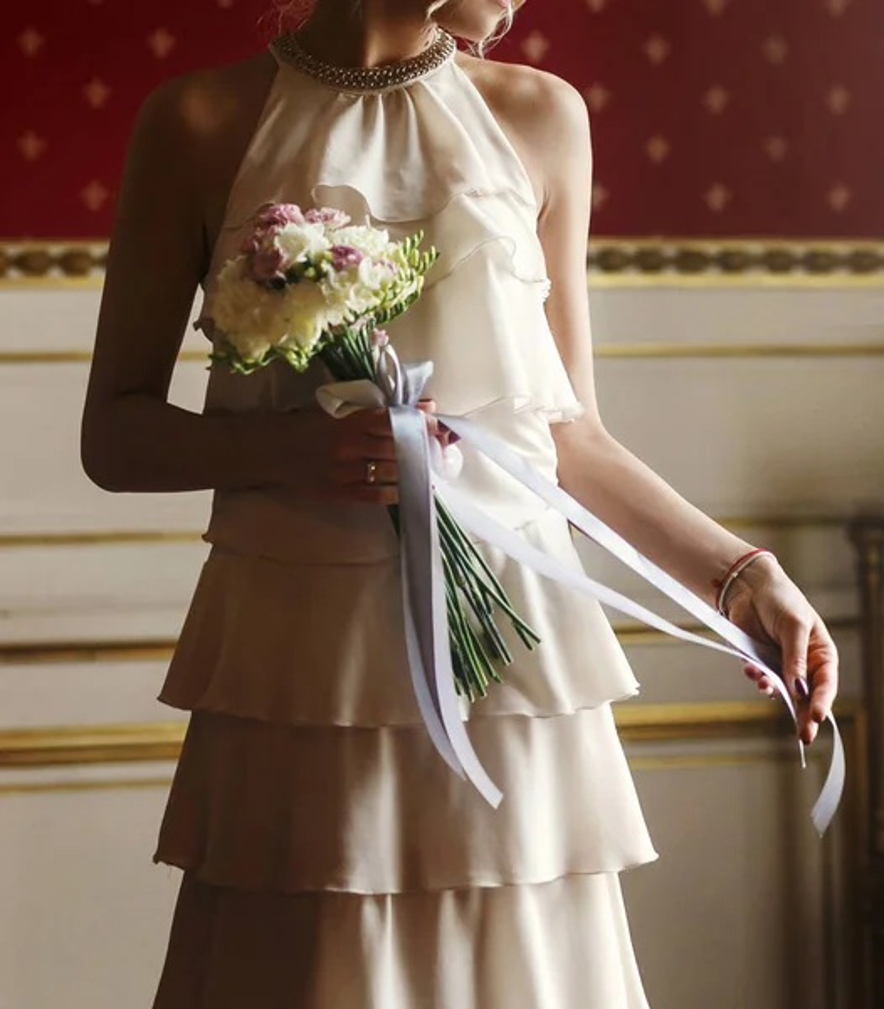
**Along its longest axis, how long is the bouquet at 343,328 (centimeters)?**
Probably 39.6 cm.

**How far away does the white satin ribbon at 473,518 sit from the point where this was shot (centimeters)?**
The white satin ribbon at 473,518 sits about 169.2 cm away.

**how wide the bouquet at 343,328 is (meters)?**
0.169 m wide.

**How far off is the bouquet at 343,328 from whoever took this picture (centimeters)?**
Close to 165.0 cm.

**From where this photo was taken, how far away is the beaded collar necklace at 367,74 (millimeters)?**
Approximately 1859 mm.

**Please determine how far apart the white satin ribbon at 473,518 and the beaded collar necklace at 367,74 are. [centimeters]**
Straight line: 42.4 cm.

